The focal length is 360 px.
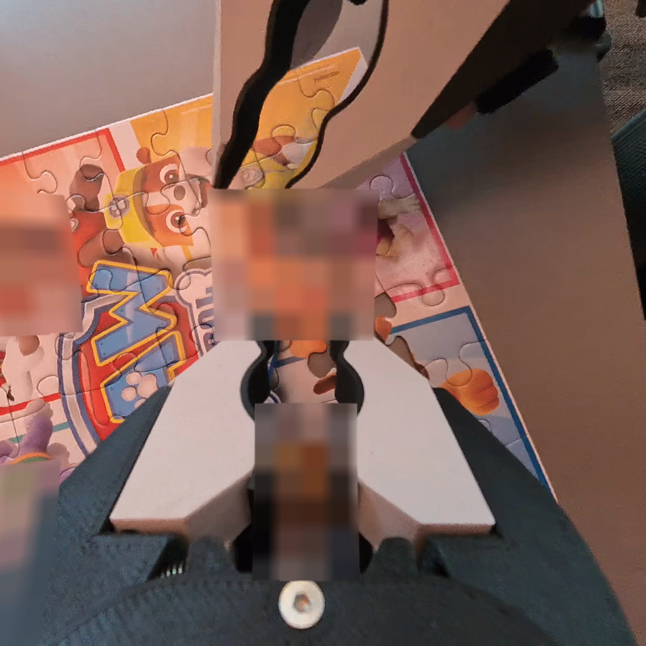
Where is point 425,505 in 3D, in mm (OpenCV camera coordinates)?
(18, 34, 64)

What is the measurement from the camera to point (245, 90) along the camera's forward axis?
120mm

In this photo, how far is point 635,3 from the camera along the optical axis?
1.157m

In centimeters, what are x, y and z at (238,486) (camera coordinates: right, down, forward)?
(-1.6, 3.2, 6.6)

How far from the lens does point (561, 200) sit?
178mm

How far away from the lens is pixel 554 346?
0.162 meters

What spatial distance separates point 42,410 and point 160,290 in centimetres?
6.9

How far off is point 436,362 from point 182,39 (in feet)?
0.645

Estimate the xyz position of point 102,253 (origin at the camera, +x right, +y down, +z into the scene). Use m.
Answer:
(-0.098, -0.030, 0.158)

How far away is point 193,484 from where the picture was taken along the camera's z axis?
0.065 meters

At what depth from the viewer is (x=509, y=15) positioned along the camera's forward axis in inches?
3.61

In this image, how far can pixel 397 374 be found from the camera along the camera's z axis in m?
0.099

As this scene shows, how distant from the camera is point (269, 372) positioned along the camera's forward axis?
151mm

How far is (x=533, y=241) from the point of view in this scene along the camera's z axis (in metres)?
0.173

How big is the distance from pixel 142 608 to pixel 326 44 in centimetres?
22.7

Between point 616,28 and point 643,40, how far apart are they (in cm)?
8.2

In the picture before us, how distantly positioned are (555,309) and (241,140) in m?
0.148

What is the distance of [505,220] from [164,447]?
6.71 inches
